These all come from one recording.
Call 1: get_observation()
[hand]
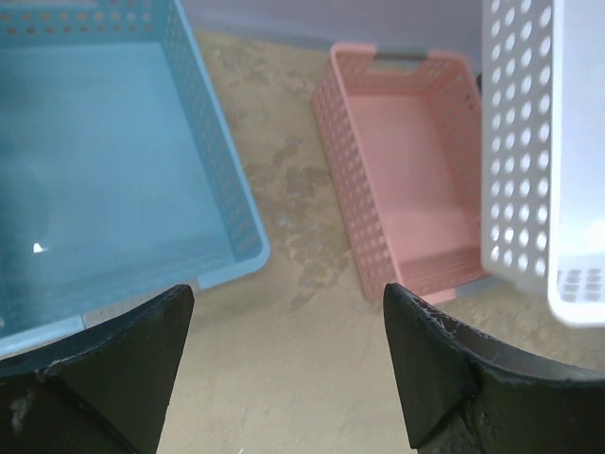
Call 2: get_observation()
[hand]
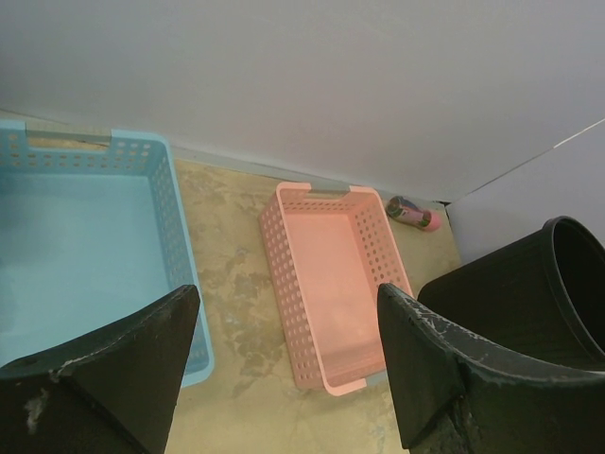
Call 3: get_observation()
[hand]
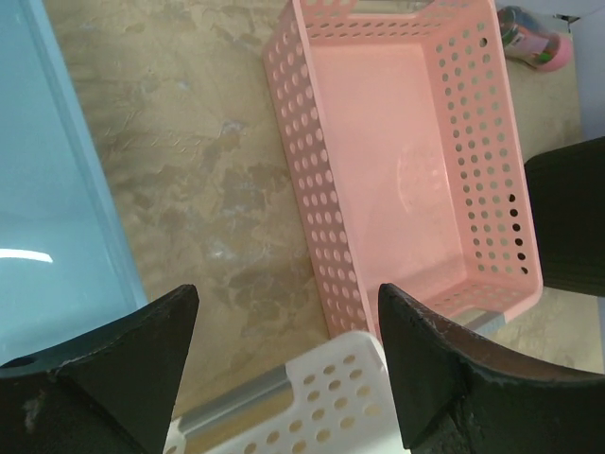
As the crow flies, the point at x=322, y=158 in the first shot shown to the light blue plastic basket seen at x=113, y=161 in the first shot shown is 23.1 centimetres.
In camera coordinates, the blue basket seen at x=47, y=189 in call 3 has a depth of 23.8 centimetres.
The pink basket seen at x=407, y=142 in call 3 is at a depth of 38.6 centimetres.
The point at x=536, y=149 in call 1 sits 20.1 centimetres from the camera.
